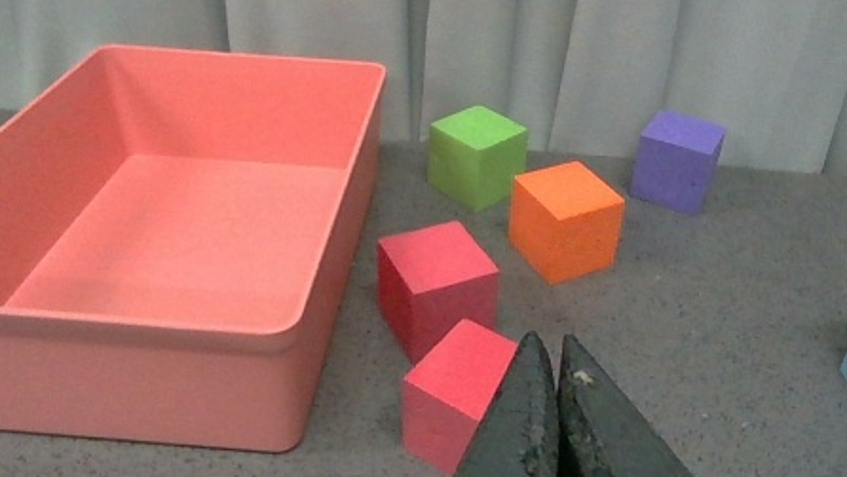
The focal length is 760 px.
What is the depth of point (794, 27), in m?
0.653
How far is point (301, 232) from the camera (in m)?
0.600
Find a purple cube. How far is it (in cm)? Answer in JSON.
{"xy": [680, 147], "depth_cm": 63.0}
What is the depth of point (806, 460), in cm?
44.2
